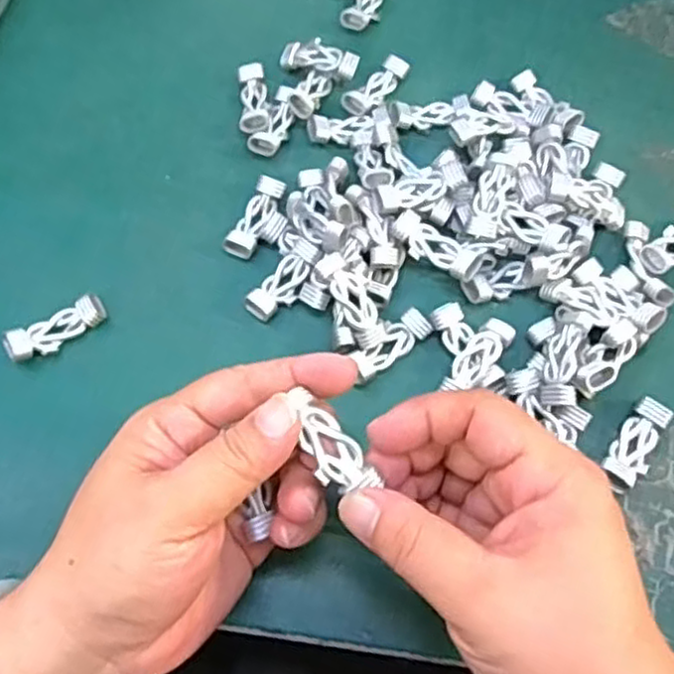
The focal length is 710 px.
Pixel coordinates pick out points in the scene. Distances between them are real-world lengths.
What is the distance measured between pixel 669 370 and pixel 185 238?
23.8cm

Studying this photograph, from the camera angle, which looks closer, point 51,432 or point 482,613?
point 482,613

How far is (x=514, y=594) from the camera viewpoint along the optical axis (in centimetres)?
20.7

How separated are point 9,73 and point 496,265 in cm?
29.2

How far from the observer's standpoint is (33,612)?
0.225 meters

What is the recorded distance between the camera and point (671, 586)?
290 mm

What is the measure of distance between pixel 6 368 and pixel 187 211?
4.45 inches

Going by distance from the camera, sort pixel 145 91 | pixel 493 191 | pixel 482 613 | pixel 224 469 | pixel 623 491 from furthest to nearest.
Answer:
pixel 145 91
pixel 493 191
pixel 623 491
pixel 224 469
pixel 482 613

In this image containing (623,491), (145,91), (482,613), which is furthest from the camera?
(145,91)

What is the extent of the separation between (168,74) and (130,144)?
0.164 feet

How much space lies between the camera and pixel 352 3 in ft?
1.343

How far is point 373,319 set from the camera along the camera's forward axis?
0.320 metres

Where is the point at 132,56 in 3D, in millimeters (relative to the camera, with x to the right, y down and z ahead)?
(-117, -161, 397)

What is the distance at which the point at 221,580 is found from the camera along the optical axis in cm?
25.3

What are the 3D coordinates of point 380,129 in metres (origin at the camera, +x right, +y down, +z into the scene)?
(0.023, -0.108, 0.361)

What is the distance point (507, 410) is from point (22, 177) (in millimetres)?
279

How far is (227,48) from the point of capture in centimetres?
39.6

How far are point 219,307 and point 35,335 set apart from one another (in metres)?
0.084

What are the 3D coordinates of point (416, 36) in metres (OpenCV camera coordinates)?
(0.046, -0.175, 0.401)

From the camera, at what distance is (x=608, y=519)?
8.36 inches

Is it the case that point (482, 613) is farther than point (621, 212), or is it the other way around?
point (621, 212)

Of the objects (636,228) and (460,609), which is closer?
(460,609)

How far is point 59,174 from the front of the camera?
0.366 m
